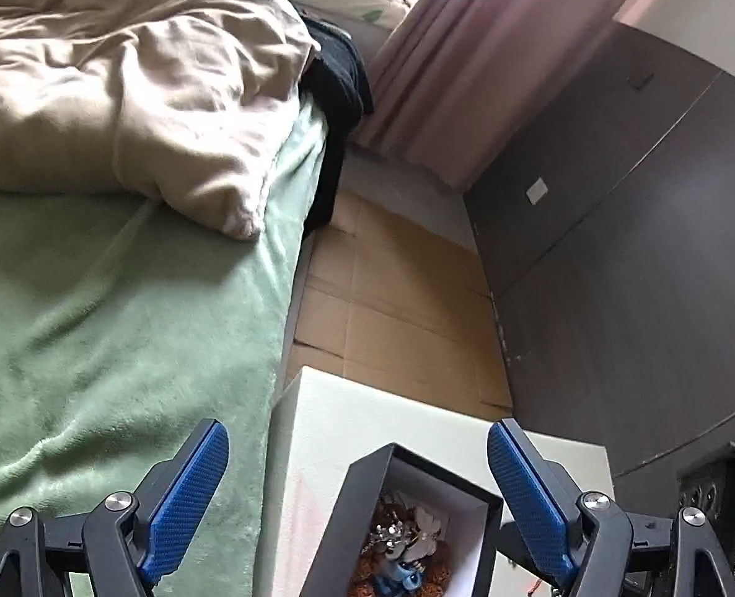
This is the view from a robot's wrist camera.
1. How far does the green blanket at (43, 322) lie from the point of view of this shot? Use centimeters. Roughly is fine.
19
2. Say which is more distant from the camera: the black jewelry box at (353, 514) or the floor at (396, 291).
floor
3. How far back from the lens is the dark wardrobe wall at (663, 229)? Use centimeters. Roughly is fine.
77
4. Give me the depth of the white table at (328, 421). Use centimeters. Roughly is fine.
28
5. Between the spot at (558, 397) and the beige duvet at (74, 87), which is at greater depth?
spot at (558, 397)
